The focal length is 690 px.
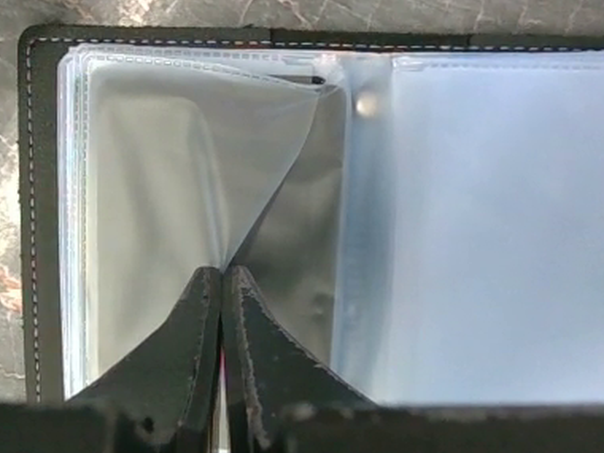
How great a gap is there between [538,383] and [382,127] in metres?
0.07

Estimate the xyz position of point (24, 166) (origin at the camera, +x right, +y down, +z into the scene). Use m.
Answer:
(-0.067, -0.014, 0.158)

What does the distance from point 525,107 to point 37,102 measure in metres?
0.11

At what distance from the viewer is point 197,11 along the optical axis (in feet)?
0.50

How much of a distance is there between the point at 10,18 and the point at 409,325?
116mm

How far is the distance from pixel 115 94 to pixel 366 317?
75 millimetres

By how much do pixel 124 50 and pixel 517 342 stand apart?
11.1 cm

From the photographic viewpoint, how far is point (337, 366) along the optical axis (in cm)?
16.1

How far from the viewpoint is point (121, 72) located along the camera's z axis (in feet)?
0.48

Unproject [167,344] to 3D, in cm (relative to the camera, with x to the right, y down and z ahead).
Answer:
(-2.0, 1.7, 9.8)

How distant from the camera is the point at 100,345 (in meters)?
0.16

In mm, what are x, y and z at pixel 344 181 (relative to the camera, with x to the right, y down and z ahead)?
(9, -10, 154)

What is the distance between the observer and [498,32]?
15.5cm

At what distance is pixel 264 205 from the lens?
15.2 centimetres

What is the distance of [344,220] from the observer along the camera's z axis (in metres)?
0.16

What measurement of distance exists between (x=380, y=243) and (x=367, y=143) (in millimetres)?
23

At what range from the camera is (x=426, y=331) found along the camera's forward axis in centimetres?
16.0

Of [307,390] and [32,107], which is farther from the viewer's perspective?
[32,107]

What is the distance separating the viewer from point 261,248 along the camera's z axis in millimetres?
153

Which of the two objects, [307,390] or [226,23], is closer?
[307,390]

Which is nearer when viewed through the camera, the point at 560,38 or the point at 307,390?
the point at 307,390
